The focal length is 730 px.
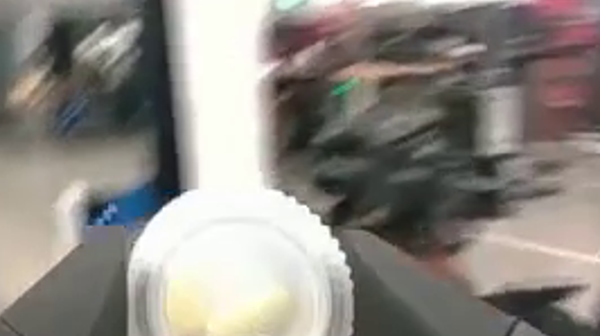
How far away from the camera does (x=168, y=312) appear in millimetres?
107

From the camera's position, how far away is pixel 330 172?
3.58 m

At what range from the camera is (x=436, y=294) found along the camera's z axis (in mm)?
86

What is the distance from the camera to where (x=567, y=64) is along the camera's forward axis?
11.948 feet
